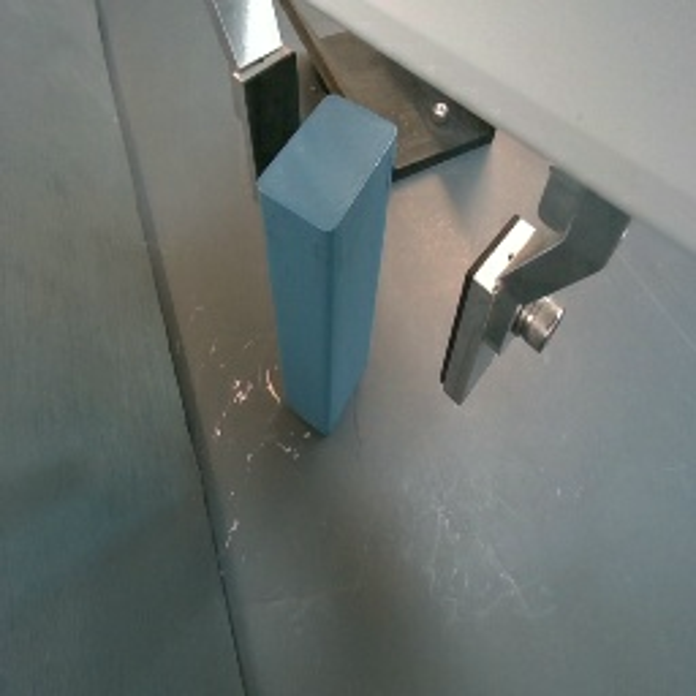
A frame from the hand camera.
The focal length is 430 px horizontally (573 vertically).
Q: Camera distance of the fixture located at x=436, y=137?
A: 27.7 cm.
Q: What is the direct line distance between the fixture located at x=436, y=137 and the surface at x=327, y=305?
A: 18.4 cm.
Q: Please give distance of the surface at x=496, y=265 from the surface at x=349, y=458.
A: 11.0 cm.
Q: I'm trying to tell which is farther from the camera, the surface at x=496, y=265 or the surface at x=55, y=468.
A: The surface at x=55, y=468.
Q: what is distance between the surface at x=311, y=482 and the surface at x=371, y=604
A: 4.5 cm.
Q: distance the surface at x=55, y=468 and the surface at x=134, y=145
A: 19.3 cm.
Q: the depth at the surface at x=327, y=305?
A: 13.3 cm.
